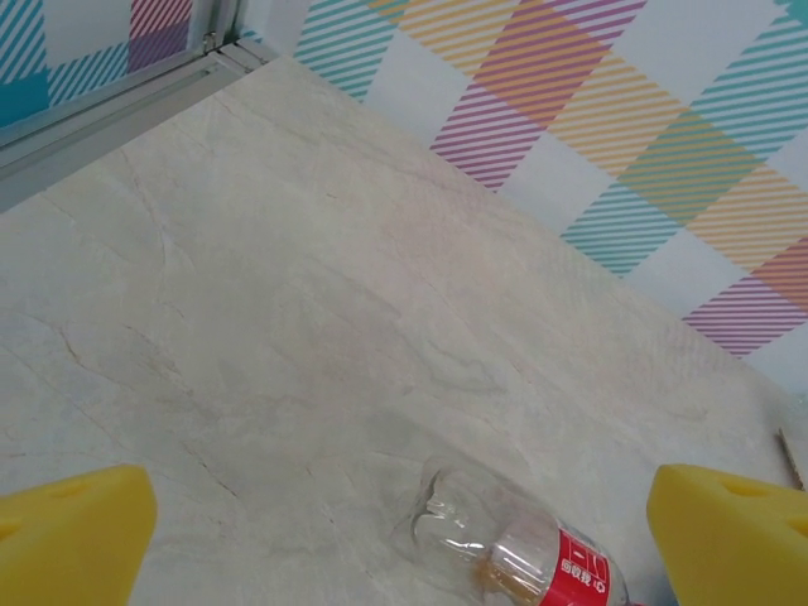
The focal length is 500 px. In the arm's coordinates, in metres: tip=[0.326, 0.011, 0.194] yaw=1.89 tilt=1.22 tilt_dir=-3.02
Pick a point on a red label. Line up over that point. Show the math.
Red label: at (578, 583)
Where the gripper would land: below the picture
Error right in the picture ≈ 0.151 m
Error up in the picture ≈ 0.018 m
Picture right, in the arm's axes = (cos(yaw), sin(yaw)) = (cos(1.89), sin(1.89)) = (-0.314, 0.949)
Picture up, in the arm's axes = (-sin(yaw), cos(yaw)) = (-0.949, -0.314)
Move = error right × picture right + error up × picture up = 0.151 × (-0.314, 0.949) + 0.018 × (-0.949, -0.314) = (-0.064, 0.138) m
Goal = tip + move = (0.326, 0.011) + (-0.064, 0.138) = (0.262, 0.149) m
Distance to move = √((-0.064)² + 0.138²) = 0.152 m
Lined up before the move (within 0.02 m)? 0.152 ≥ 0.02, so no
